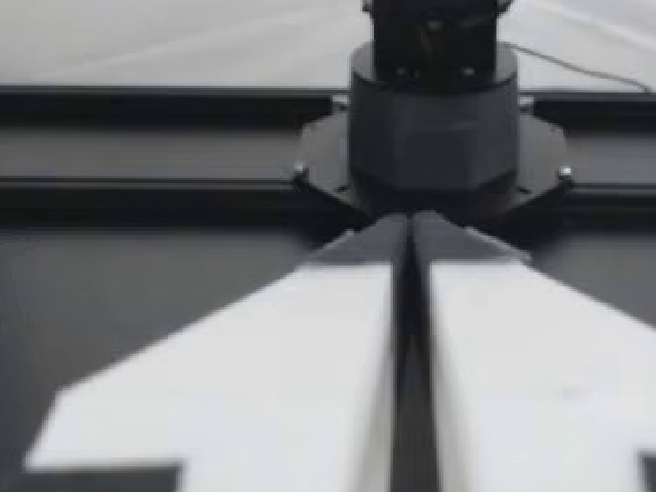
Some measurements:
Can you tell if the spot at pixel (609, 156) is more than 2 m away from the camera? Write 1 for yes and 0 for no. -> 0
